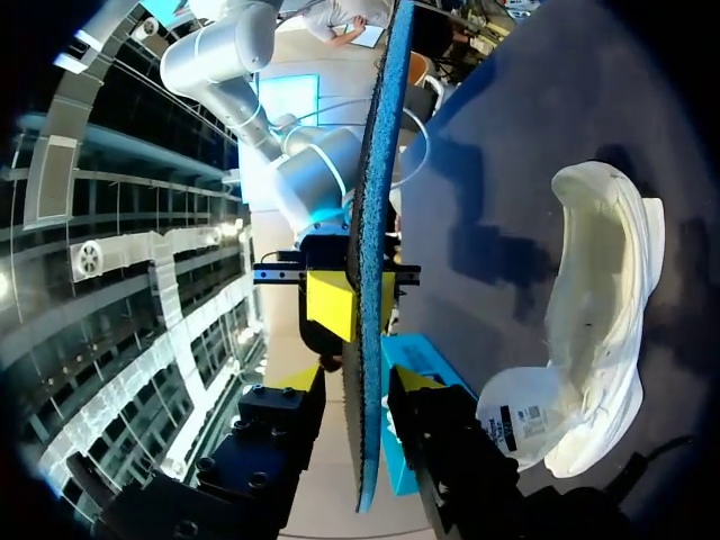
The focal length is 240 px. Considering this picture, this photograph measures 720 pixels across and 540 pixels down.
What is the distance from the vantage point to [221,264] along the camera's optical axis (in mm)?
6314

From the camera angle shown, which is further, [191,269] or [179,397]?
[191,269]

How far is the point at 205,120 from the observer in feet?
15.04

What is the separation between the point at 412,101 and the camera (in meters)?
1.12

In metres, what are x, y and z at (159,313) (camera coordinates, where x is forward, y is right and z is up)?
(3.795, -4.320, -0.821)

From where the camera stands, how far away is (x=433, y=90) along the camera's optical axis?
1065mm

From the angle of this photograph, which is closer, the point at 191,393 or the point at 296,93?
the point at 296,93

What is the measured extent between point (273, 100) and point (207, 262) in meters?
5.57

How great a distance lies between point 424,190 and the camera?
0.67 m

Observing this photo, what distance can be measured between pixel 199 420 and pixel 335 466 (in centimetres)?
436.3

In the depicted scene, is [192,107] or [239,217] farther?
[239,217]

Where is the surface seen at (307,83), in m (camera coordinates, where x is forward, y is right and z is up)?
(1.311, -0.372, 1.418)

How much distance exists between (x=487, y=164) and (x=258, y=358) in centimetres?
783.4

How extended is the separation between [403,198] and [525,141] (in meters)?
0.69

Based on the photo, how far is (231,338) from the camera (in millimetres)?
6356

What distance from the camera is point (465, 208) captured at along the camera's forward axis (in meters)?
0.44

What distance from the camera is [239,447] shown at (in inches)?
2.07

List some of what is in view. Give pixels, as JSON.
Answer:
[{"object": "shoe", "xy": [596, 336]}, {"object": "insole", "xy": [371, 226]}]
